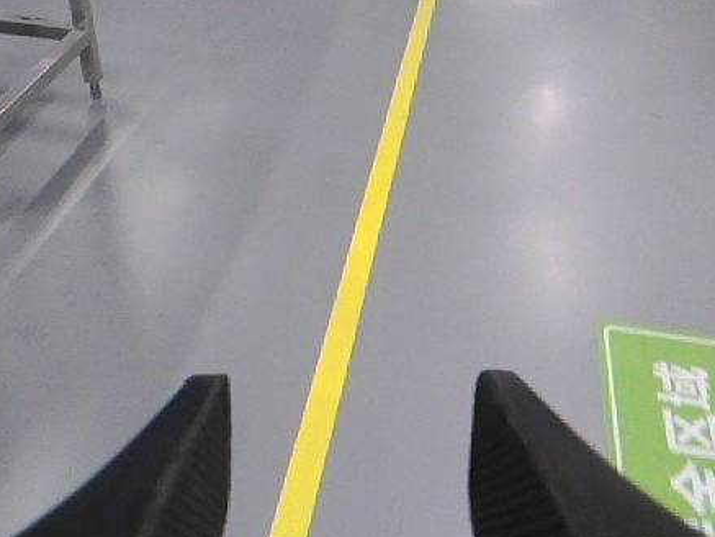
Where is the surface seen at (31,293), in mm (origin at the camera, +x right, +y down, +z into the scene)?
(-645, 50, 1608)

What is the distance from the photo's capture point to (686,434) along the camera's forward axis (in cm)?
142.8

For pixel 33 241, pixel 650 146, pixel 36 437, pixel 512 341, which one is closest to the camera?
pixel 36 437

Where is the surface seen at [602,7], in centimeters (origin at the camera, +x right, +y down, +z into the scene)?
(87.5, -93.4, 286.8)

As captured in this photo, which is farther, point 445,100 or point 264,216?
point 445,100

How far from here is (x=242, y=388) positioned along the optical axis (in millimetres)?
1447

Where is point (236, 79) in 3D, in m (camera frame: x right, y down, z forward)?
(-0.352, -0.551, 2.329)

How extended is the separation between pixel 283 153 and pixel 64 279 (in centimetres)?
64.9

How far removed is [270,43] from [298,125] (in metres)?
0.505

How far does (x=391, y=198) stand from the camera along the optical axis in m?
1.912

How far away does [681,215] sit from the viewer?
1.923 meters

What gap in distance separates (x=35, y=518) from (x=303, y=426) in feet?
1.424

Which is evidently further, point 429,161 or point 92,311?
point 429,161

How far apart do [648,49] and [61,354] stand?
2.055 meters

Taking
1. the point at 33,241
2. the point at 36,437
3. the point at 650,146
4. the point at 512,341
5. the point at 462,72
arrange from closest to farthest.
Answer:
the point at 36,437 → the point at 512,341 → the point at 33,241 → the point at 650,146 → the point at 462,72

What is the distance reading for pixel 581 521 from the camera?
0.080 meters

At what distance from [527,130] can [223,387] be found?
216.4cm

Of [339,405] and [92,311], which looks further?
[92,311]

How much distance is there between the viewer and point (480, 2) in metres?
2.850

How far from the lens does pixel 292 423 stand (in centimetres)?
139.7

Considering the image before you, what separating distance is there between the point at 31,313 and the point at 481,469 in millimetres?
1589

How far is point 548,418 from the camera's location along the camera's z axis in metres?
0.102

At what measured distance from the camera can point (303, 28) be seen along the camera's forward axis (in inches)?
102.81
